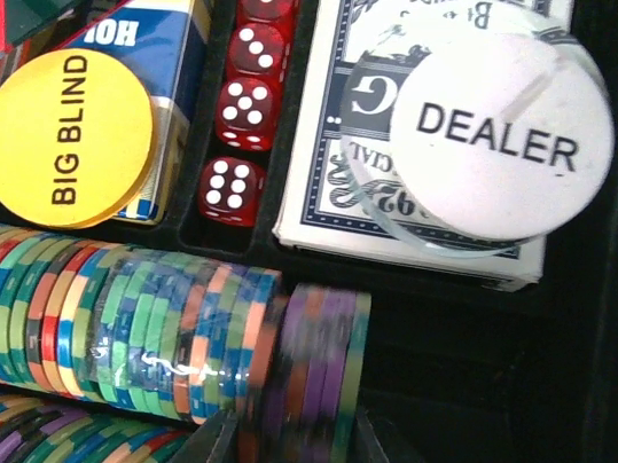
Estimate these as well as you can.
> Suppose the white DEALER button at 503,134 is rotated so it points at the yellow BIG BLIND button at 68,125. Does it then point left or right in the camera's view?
left
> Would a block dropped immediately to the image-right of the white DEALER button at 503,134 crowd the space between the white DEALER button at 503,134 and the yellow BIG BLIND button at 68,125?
no
